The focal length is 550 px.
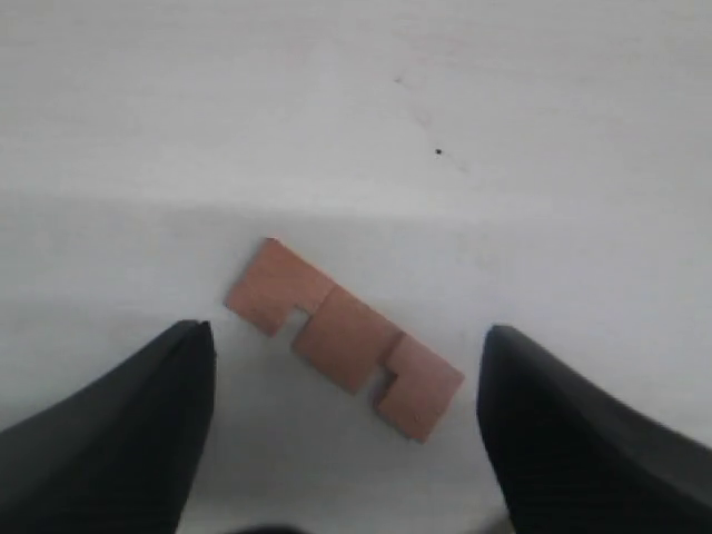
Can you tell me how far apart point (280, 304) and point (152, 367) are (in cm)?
7.7

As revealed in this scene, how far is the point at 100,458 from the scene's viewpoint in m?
0.068

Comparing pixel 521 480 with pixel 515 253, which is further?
pixel 515 253

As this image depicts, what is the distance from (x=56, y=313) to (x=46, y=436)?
4.17 inches

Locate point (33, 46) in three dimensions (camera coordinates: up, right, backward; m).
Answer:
(0.060, -0.098, -0.169)

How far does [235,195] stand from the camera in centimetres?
17.1

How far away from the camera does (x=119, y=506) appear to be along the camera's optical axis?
0.245ft

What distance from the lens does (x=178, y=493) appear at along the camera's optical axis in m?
0.100

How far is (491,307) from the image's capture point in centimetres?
17.8

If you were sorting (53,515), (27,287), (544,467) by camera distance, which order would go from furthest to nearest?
(27,287) > (544,467) > (53,515)

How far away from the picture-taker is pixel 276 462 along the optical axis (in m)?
0.168

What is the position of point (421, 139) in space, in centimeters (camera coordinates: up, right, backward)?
(3.4, 2.2, -17.9)

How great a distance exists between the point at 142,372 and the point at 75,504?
29mm

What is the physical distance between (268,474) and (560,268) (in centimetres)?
11.3

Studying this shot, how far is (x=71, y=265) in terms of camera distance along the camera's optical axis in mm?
165

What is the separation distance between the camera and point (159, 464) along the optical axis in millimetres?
90

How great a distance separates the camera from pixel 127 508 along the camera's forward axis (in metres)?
0.077

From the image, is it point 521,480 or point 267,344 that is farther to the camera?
point 267,344

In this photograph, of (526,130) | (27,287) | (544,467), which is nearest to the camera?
(544,467)

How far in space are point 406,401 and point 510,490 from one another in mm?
69

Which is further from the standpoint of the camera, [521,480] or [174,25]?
[174,25]

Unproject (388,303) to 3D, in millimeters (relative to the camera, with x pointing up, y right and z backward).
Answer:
(-19, 11, -174)

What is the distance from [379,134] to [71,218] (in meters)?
0.098
